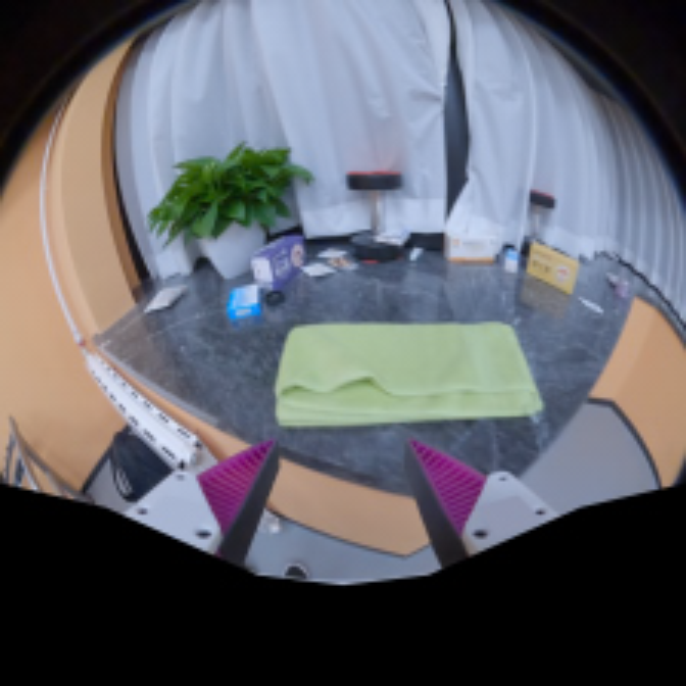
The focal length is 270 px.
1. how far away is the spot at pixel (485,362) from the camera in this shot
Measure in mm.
I'd say 366 mm.
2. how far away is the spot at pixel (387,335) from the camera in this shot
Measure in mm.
I'd say 433 mm.
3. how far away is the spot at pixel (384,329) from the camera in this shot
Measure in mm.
I'd say 448 mm.
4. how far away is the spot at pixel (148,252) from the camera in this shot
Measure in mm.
I'd say 794 mm.
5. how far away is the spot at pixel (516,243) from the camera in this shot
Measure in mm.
I'd say 818 mm.
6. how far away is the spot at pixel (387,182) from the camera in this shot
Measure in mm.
I'd say 616 mm.
